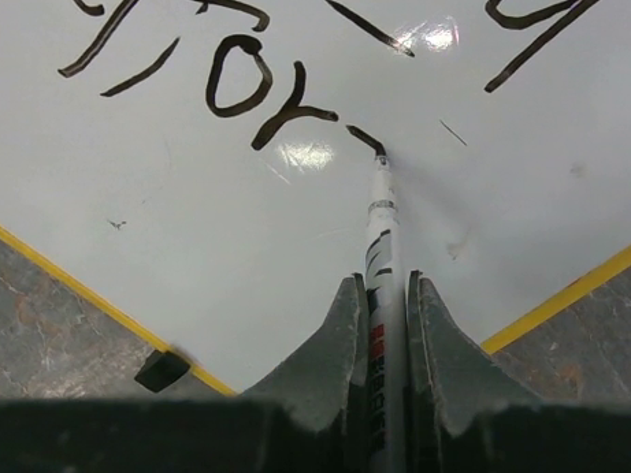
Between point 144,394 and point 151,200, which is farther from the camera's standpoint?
point 144,394

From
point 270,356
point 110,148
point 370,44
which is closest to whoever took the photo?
point 370,44

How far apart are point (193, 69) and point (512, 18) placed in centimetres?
9.9

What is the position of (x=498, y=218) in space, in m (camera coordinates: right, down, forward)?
(0.059, -0.006, 0.183)

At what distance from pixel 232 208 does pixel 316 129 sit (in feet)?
0.159

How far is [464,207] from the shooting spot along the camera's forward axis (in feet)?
0.607

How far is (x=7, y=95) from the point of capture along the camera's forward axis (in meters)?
0.224

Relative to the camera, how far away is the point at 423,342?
0.096 metres

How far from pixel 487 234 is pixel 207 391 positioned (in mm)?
169

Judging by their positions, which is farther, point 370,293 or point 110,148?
point 110,148

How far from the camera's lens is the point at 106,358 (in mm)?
302

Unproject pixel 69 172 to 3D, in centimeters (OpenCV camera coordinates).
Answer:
(-9.0, -2.4, 23.5)

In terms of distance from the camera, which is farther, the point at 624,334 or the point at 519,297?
the point at 624,334

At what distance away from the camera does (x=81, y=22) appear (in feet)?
0.643

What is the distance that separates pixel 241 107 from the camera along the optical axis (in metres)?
0.193

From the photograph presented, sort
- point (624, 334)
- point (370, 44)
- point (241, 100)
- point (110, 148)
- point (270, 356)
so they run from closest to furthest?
point (370, 44), point (241, 100), point (110, 148), point (270, 356), point (624, 334)

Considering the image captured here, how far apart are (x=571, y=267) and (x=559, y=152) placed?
0.041 m

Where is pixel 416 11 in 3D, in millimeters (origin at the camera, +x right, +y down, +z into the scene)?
(28, -61, 157)

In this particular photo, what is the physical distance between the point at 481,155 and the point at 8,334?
0.238 metres

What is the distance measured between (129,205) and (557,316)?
23.0 cm

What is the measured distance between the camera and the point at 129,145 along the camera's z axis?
218 mm

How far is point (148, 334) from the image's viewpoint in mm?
275

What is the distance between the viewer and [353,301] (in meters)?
0.118
